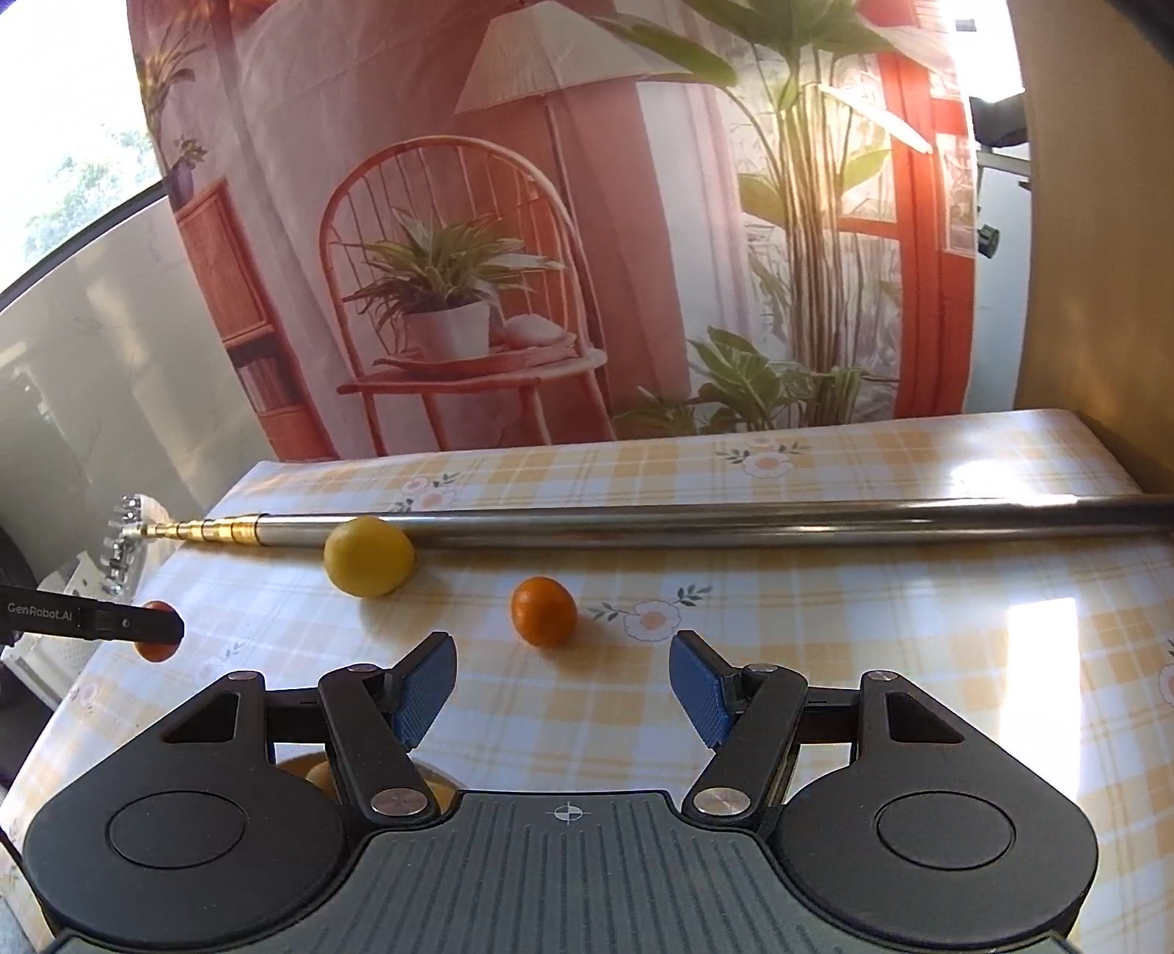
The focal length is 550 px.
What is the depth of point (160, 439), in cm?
108.6
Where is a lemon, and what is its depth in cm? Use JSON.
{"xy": [368, 557], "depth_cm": 34.1}
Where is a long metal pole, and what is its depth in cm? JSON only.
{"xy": [734, 523], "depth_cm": 31.1}
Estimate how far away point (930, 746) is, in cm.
6.0
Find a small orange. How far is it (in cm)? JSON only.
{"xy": [543, 610], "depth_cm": 28.8}
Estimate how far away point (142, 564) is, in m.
0.56
